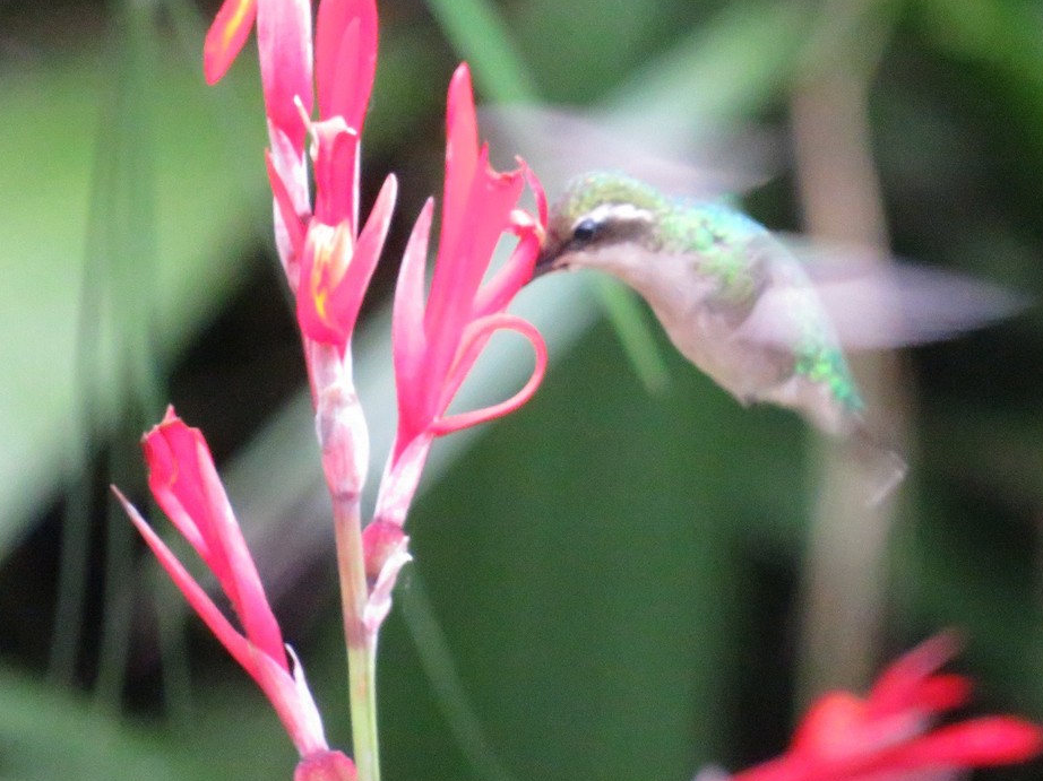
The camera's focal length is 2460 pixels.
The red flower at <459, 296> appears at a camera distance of 34cm.
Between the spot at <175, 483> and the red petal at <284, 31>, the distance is 6cm.
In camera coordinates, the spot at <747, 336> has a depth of 50cm.
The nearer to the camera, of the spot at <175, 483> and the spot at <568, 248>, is the spot at <175, 483>.
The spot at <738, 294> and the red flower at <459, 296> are 16cm apart.
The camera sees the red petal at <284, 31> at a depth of 34cm.
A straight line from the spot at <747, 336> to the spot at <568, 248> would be 9cm long.
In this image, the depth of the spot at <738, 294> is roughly 50cm.
